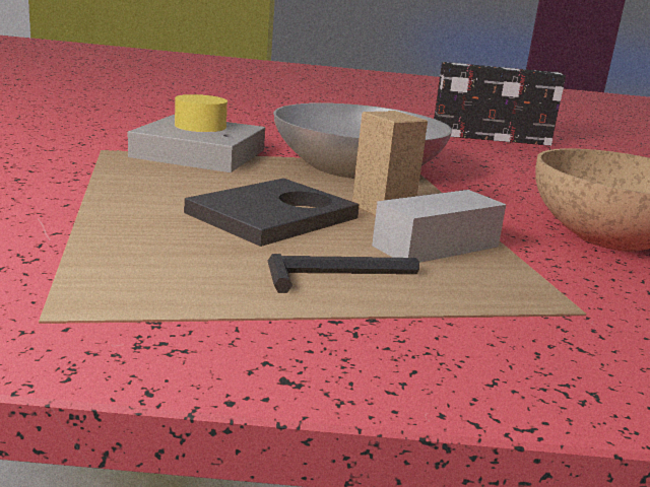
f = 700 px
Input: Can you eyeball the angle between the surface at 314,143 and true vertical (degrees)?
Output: 25
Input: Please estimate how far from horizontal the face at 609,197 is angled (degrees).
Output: 85
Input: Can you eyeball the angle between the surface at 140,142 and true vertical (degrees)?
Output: 0
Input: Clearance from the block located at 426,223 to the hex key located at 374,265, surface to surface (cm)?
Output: 0.6
